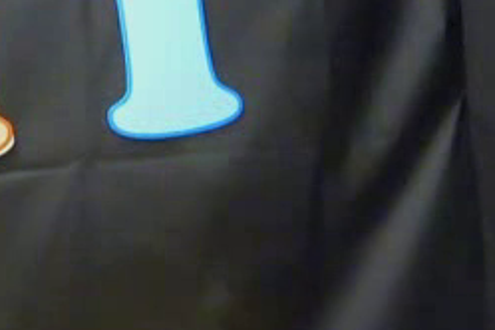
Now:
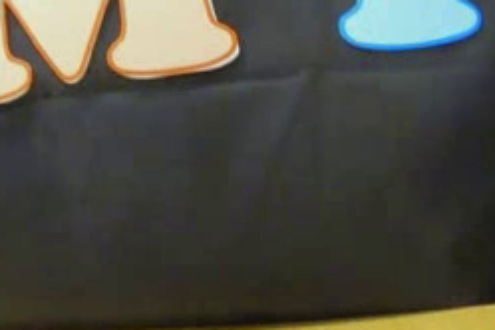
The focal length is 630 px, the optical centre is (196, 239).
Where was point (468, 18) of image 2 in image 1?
[229, 105]
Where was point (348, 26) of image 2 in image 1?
[117, 117]
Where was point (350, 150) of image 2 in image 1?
[115, 233]
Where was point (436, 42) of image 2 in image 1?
[198, 129]
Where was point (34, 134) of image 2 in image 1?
out of view
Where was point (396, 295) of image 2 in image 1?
out of view
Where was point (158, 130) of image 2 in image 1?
out of view
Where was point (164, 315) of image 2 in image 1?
out of view
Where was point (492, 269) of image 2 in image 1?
out of view
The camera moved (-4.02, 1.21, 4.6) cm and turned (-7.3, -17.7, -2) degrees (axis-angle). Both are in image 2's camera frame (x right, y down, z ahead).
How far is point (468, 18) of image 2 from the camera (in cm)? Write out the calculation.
Same point in image 1: (229, 105)
Lens distortion: too large to triangulate
Estimated depth ~ 66.7 cm
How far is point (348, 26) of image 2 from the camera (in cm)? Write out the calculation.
Same point in image 1: (117, 117)
Lens distortion: too large to triangulate
Estimated depth ~ 68.8 cm
